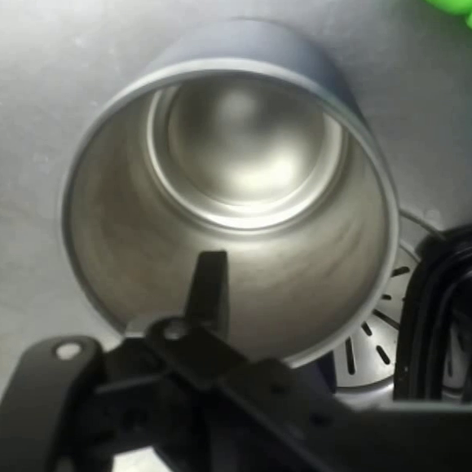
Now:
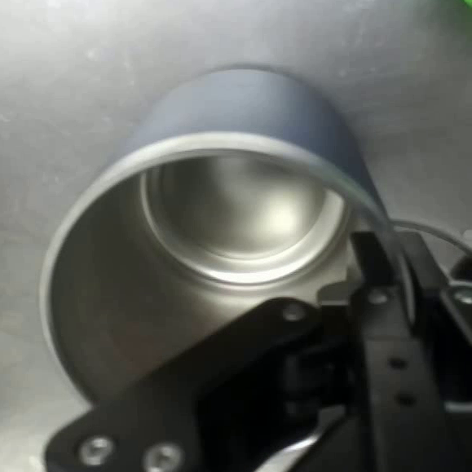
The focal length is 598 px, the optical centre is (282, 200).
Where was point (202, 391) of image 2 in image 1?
on the gripper
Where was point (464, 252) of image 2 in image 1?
[427, 230]
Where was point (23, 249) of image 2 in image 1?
[15, 224]
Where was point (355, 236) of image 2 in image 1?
moved
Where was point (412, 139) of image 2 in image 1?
[378, 124]
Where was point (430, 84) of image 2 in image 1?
[393, 72]
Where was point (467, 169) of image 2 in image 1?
[429, 152]
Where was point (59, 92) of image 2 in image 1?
[49, 77]
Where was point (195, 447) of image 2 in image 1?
on the gripper
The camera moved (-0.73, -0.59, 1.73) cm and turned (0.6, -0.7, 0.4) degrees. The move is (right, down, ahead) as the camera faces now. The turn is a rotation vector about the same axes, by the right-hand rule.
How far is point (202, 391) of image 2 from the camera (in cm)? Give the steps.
Match in image 1: it moves with the camera, so can't triangulate
Depth ≈ 9.6 cm
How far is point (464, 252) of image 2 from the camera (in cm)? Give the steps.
Match in image 1: (427, 230)
Lens distortion: small
Without the rotation = (427, 230) rotated by (-0.6, 0.7, -0.4) degrees = (435, 235)
Shift in x = 435 - 464 = -29 px
Pixels from centre = 435 - 282 = 153 px
Depth = (focal length × move right - pixels from centre × move ahead) / shift = (598 × (-0.73) - 153 × 1.73) / (-29) = (-436.54 - 264.69) / (-29) = -701.23 / (-29) = 24.2 cm
